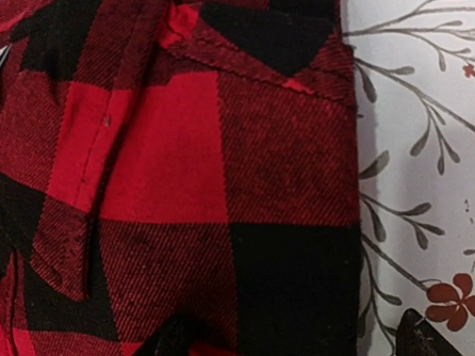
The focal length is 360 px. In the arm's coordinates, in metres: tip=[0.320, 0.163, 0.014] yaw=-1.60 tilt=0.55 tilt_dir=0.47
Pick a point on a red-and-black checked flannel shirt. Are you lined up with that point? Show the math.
Red-and-black checked flannel shirt: pixel (153, 171)
Where the gripper would land: (292, 331)
Offset right in the picture ≈ -0.029 m
Offset up in the picture ≈ 0.047 m
Picture right, in the arm's axes = (cos(yaw), sin(yaw)) = (cos(-1.60), sin(-1.60)) = (-0.029, -1.000)
Picture up, in the arm's axes = (-sin(yaw), cos(yaw)) = (1.000, -0.029)
Move = offset right × picture right + offset up × picture up = -0.029 × (-0.029, -1.000) + 0.047 × (1.000, -0.029) = (0.048, 0.028) m
Goal = tip + move = (0.320, 0.163) + (0.048, 0.028) = (0.368, 0.191) m
Distance to move = √(0.048² + 0.028²) = 0.056 m
Lined up (within 0.02 m)? 0.056 ≥ 0.02, so no
